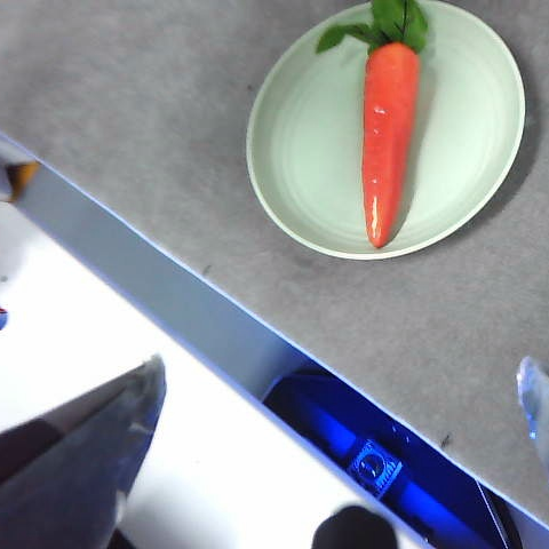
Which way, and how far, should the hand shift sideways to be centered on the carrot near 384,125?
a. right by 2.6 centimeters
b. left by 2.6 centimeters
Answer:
a.
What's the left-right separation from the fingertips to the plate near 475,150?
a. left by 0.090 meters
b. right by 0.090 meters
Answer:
b.
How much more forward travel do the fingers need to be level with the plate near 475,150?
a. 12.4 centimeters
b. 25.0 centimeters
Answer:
b.
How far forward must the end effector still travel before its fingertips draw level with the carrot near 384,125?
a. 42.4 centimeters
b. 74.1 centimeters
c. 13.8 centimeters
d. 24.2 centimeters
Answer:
d.
